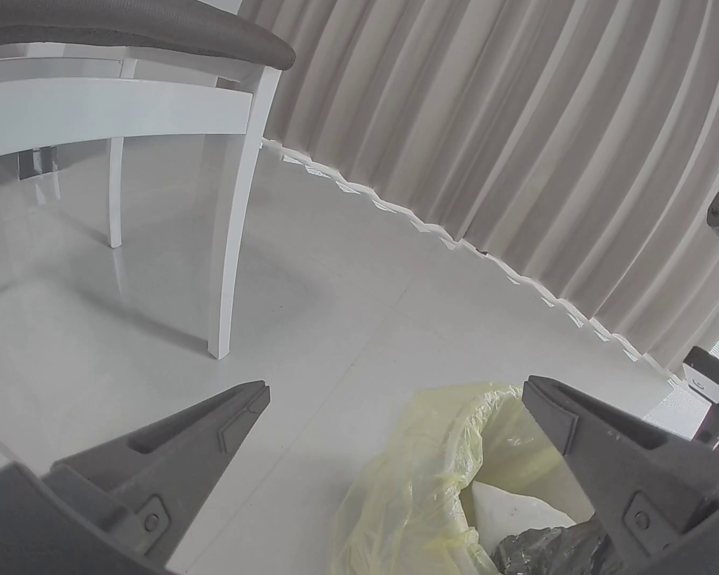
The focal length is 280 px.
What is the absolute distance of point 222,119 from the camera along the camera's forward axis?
0.200 metres

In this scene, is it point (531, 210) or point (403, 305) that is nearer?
point (403, 305)

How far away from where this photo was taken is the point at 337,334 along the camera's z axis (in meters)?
0.577

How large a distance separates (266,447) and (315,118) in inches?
59.65

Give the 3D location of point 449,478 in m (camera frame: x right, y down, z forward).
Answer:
(0.056, 0.128, 0.161)

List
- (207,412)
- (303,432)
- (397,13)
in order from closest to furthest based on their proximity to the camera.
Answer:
1. (207,412)
2. (303,432)
3. (397,13)

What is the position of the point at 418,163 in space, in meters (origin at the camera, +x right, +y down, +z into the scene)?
(0.280, -0.589, 1.221)

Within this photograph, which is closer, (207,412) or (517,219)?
(207,412)

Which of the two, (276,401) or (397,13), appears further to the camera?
(397,13)

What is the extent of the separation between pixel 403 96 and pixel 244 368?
4.261ft

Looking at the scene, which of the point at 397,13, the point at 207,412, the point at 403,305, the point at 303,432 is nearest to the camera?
the point at 207,412

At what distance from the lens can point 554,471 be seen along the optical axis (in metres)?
0.237

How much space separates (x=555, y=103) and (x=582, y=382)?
3.620 ft

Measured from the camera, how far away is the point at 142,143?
0.922 meters

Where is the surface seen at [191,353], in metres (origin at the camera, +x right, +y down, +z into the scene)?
(-0.274, 0.113, 0.419)

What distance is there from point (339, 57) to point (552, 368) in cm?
168.7

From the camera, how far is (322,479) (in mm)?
348

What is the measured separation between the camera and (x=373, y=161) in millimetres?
1313

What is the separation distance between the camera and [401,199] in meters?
1.329

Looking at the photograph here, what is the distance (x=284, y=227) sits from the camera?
83.0 cm

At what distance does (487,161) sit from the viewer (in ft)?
3.450

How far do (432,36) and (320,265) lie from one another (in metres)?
1.185

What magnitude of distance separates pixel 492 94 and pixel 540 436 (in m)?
1.240
